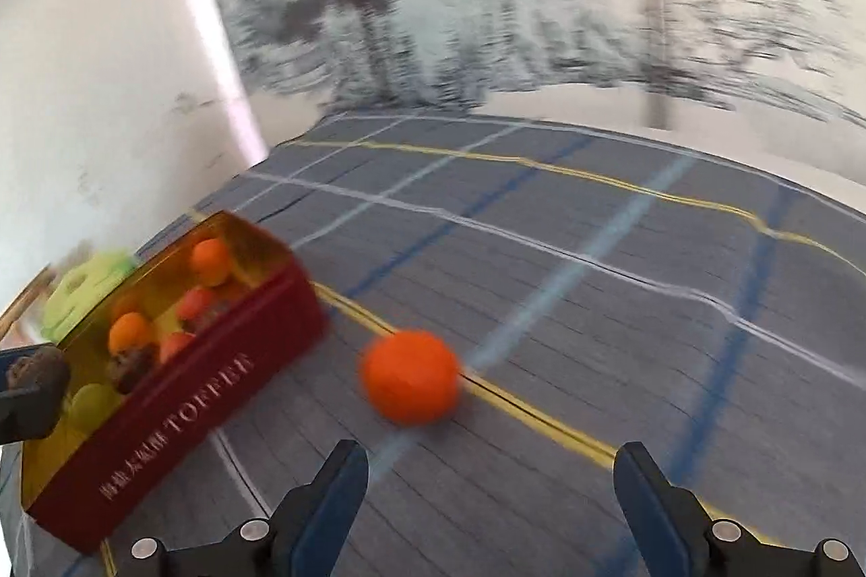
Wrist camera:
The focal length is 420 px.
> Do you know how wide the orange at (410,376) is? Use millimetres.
40 millimeters.
